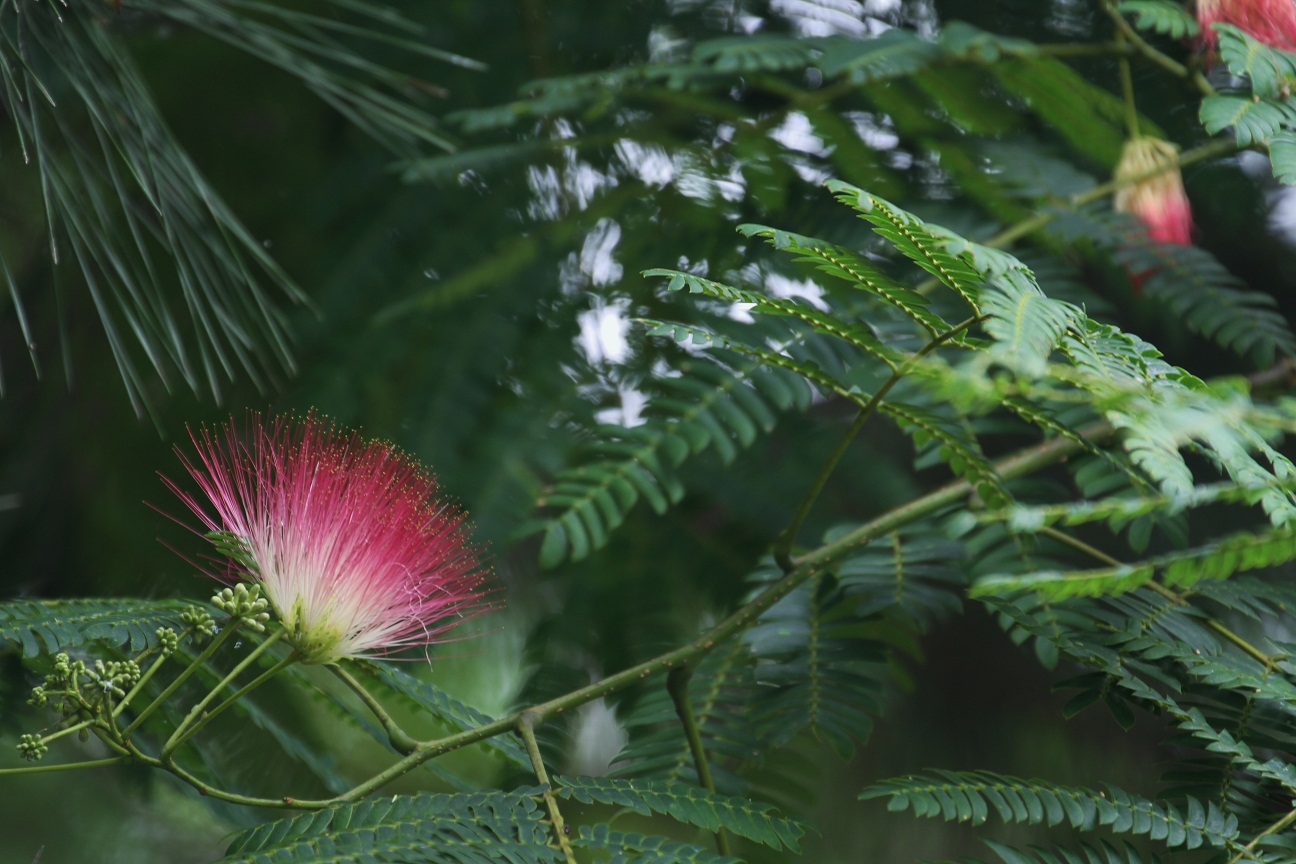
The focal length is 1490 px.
Looking through the camera, the pink silk tree flower at (335, 535) is about 0.25m away.
Given the unopened flower bud at (1155, 189) and the flower stem at (740, 617), the farther one from the lens is the unopened flower bud.
Depth-wise, of the thin twig at (694, 738) and pixel (342, 333), the nearer is the thin twig at (694, 738).
The estimated depth of the green leaflet at (1054, 807) from the camera is 0.25m.
